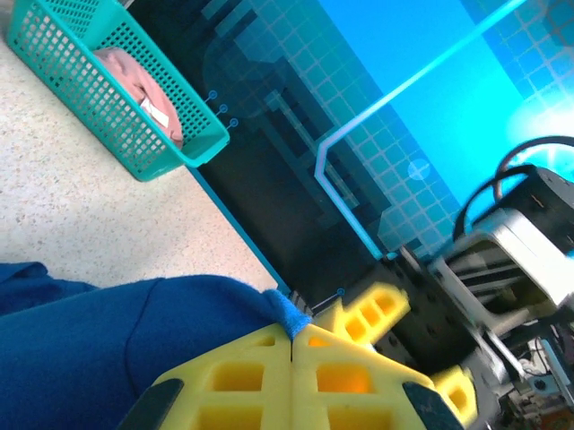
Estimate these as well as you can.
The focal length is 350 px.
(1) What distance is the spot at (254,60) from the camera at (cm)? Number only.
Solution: 70.7
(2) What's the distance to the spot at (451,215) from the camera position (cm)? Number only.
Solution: 71.0
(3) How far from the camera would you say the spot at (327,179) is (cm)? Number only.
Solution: 74.1
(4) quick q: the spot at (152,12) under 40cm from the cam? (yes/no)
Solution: no
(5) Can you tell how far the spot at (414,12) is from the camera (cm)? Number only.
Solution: 62.6
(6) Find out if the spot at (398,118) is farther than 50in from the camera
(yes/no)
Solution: no
